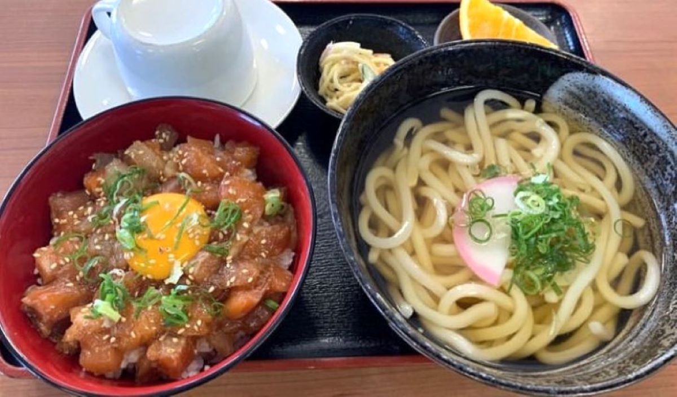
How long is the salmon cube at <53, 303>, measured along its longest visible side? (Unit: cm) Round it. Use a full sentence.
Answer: In real life, the salmon cube at <53, 303> is about 4 cm long.
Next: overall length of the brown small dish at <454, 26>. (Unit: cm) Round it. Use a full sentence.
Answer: The actual length of the brown small dish at <454, 26> is close to 8 cm.
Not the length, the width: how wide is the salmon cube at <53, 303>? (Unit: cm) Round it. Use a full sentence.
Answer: To grasp the salmon cube at <53, 303>, the gripper must open about 2 cm.
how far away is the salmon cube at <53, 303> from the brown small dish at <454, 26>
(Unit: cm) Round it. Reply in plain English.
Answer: Straight-line distance, the brown small dish at <454, 26> to the salmon cube at <53, 303>: 36 cm.
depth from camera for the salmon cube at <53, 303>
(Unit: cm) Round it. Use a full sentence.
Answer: The picture puts the salmon cube at <53, 303> at a depth of 51 cm.
